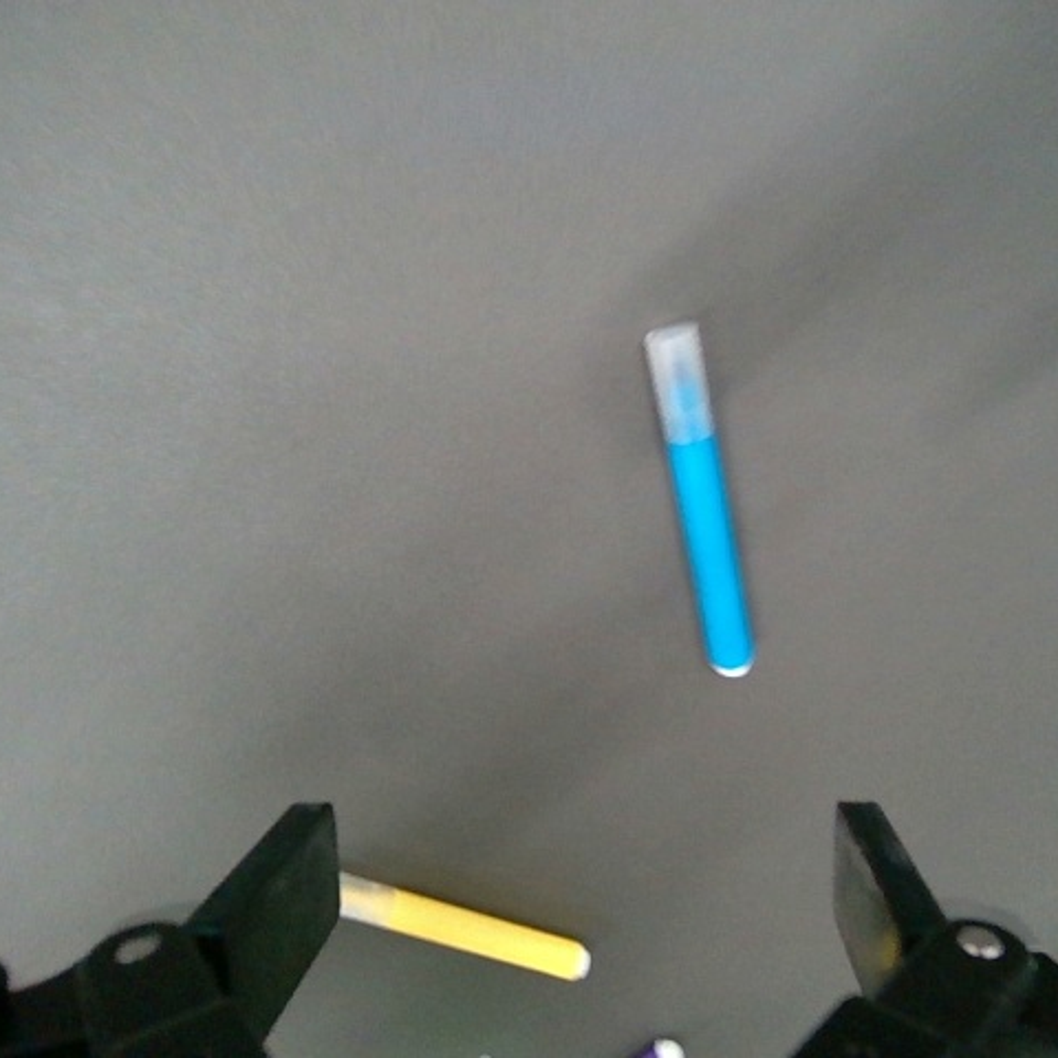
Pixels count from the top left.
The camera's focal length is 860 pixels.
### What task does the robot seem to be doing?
Picking up markers

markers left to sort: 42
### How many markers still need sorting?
42 markers

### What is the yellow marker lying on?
The yellow marker is lying on a plain grey surface.

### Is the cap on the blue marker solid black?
No, the cap on the blue marker is clear.

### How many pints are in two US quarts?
There are four pints in two US quarts.

